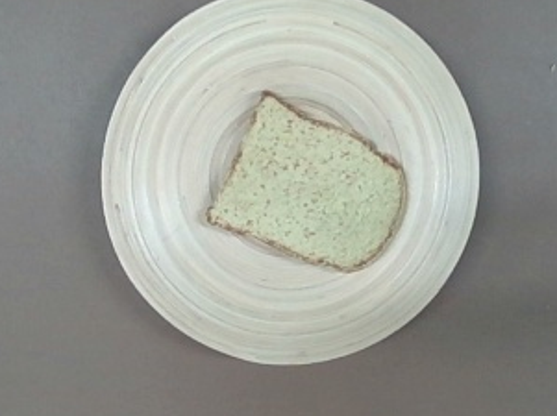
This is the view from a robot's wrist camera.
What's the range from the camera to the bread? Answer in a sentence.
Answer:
It's roughly 0.587 m from the lens.
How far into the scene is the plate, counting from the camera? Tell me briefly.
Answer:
0.579 m.
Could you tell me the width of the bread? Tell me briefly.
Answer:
Looks like 0.142 m.
